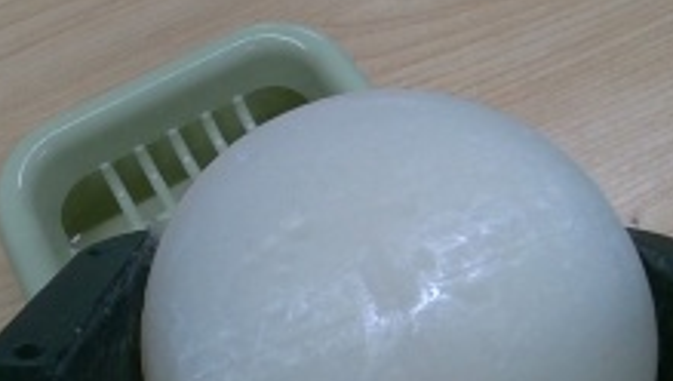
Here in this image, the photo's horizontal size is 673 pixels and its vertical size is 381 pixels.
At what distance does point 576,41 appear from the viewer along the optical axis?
197 mm

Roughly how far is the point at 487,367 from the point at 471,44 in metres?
0.144

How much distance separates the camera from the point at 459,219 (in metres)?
0.074

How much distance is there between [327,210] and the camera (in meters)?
0.075

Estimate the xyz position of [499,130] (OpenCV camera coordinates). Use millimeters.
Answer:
(20, -7, 83)

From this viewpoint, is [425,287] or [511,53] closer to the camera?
[425,287]

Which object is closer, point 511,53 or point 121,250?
point 121,250

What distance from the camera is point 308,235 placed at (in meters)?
0.074

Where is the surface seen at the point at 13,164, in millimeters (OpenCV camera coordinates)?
(-69, -5, 140)

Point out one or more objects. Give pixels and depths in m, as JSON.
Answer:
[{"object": "smooth white ball", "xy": [401, 351], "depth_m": 0.067}, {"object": "pale green slatted dish", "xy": [127, 167], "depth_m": 0.155}]

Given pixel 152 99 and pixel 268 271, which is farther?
pixel 152 99

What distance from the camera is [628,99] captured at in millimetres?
189

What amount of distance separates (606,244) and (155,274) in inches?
2.11

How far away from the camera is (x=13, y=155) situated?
141mm

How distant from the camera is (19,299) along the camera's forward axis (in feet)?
0.522

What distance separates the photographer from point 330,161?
79 millimetres

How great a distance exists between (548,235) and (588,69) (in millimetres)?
134
